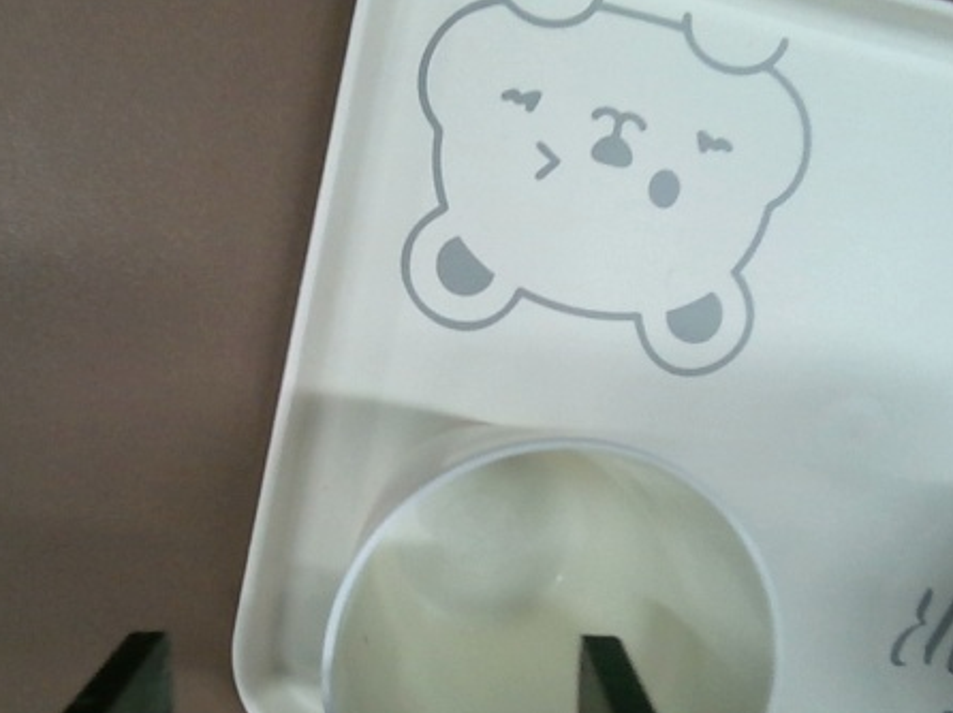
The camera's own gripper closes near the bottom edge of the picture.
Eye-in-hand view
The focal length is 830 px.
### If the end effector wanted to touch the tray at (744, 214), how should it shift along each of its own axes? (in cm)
9.4 centimetres to the right, 10.0 centimetres up and 6.1 centimetres forward

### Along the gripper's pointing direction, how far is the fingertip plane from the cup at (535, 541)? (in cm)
About 5.3 centimetres

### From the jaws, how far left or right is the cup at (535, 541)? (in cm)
3.9 centimetres to the right

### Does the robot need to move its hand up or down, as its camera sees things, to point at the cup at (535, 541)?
Up

